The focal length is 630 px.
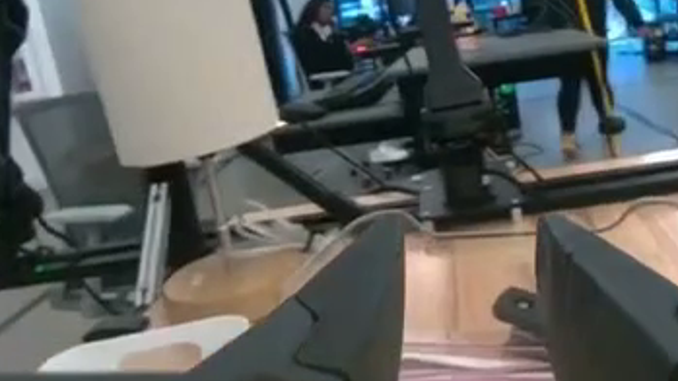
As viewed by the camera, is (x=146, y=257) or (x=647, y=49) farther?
(x=647, y=49)

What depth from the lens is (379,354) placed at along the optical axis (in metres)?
0.073

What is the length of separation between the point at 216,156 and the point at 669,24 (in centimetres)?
565.5

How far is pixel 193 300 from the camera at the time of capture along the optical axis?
634mm

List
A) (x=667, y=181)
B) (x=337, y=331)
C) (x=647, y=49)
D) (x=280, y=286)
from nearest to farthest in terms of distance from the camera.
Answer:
(x=337, y=331) < (x=280, y=286) < (x=667, y=181) < (x=647, y=49)

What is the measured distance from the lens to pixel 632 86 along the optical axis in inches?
196.39

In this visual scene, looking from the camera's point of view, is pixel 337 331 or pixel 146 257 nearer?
pixel 337 331

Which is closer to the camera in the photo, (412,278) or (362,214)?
(412,278)

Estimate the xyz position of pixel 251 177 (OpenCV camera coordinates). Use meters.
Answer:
(-0.111, -0.018, 0.843)

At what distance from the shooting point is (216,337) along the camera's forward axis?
45.9 centimetres

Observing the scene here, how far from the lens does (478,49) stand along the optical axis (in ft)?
4.453

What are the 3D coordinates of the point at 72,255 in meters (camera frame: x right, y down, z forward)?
(-0.352, 0.084, 0.898)

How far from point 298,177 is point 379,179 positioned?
0.694 feet

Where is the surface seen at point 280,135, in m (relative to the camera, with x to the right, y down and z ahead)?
(-0.119, -0.119, 1.355)

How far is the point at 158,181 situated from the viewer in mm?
807

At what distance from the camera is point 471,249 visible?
68.8 centimetres

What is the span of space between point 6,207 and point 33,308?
272.7cm

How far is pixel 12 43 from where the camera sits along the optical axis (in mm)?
856

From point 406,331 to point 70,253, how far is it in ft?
1.806

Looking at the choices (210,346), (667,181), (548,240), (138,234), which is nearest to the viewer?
(548,240)

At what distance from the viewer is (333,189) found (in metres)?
0.800

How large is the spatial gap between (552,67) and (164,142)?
879mm

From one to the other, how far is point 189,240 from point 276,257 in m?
0.193
